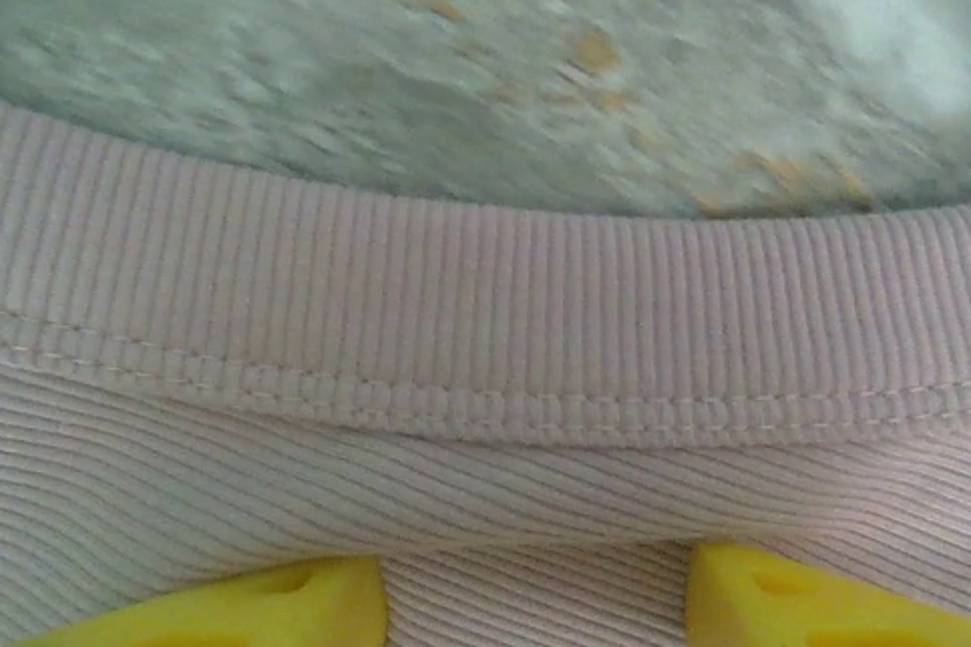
**Question:** Is the ribbed mauve cloth at (159, 370) past the 6 cm mark from the gripper's fingertips when measured in a straight line?
A: No
B: Yes
**Answer:** A

**Question:** Where is the ribbed mauve cloth at (159, 370) vertically in the frame compared to the ribbed hem at (45, 244), up or down?
A: up
B: down
**Answer:** B

**Question:** Left or right: which lateral move takes the gripper toward the ribbed hem at (45, 244)?
A: right
B: left
**Answer:** B

